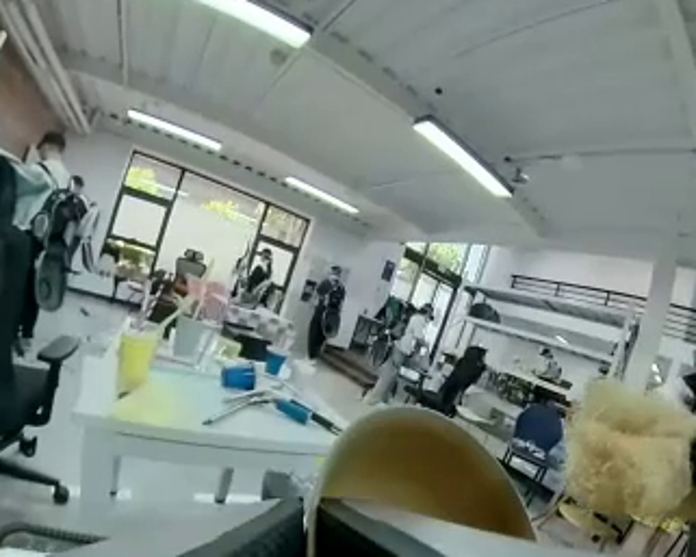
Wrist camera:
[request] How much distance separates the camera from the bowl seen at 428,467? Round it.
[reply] approximately 13 centimetres
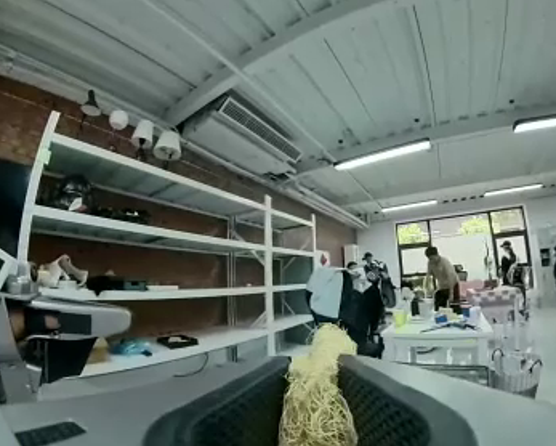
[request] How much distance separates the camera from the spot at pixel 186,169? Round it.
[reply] approximately 265 centimetres
